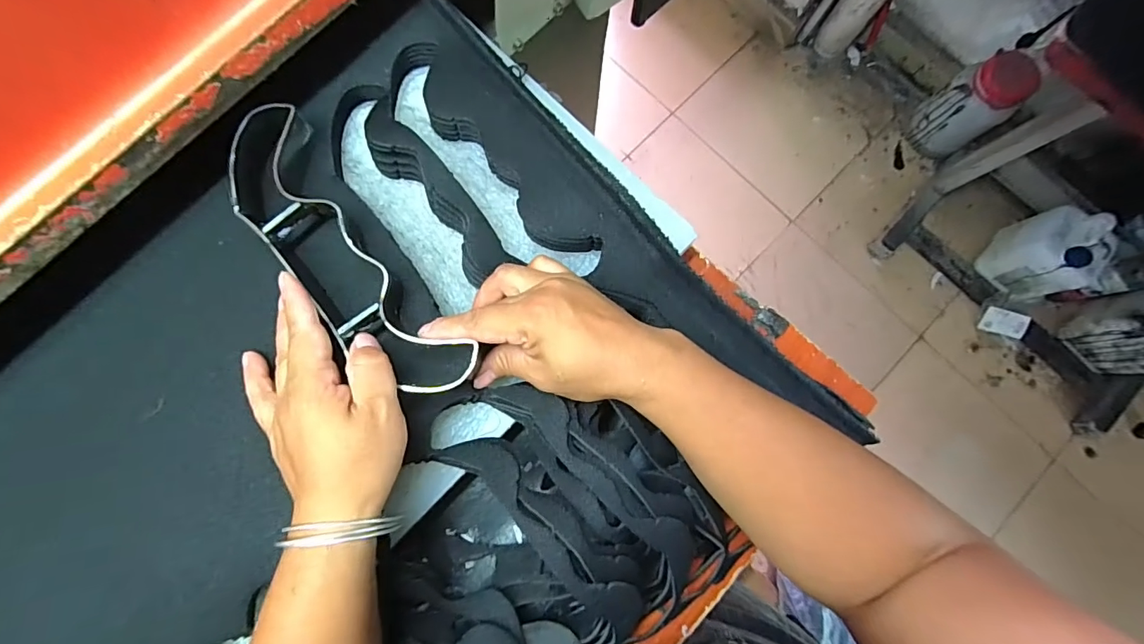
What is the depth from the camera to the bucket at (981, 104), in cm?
138.8
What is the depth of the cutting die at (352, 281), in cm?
31.9
